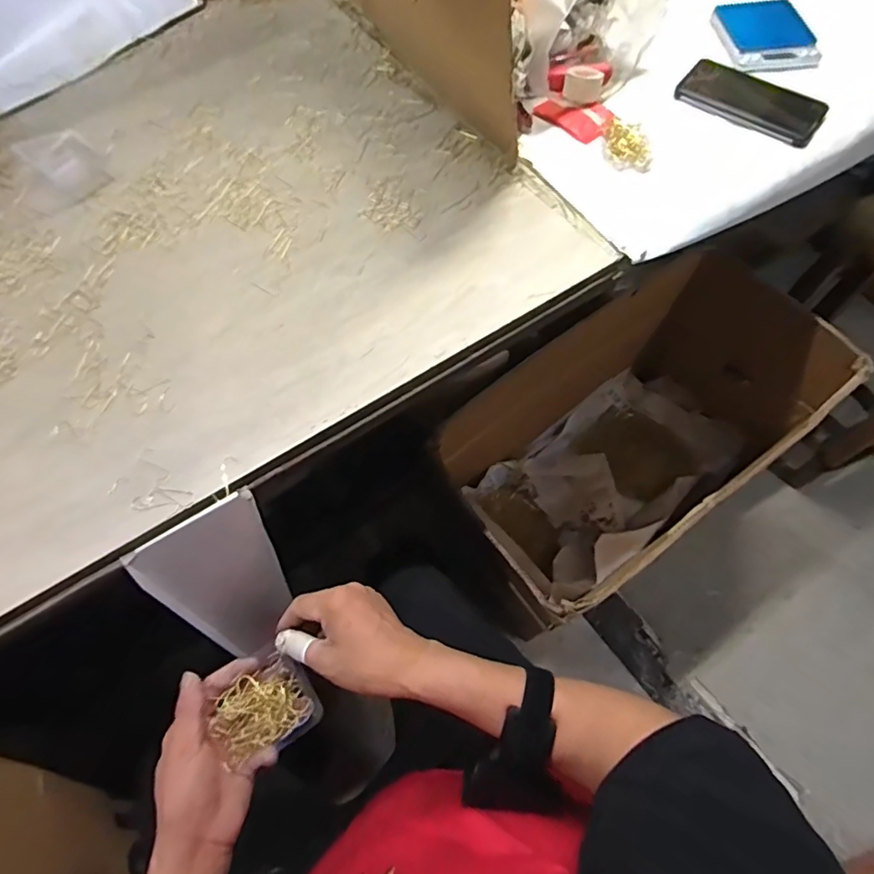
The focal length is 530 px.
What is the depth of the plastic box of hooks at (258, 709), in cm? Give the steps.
Opposite edges: (212, 740), (304, 673)
True span parallel to the image plane ≈ 9.2 cm
Span in pixels = √((304 - 212)² + (740 - 673)²) = 114 px
Distance from the camera = focal length · true span / span in pixels = 530 · 9.2 / 114 = 42.8 cm
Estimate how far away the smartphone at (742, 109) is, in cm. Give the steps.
Opposite edges: (684, 77), (819, 128)
True span parallel to the image plane ≈ 17.6 cm
Span in pixels = √((819 - 684)² + (128 - 77)²) = 144 px
Distance from the camera = focal length · true span / span in pixels = 530 · 17.6 / 144 = 64.8 cm
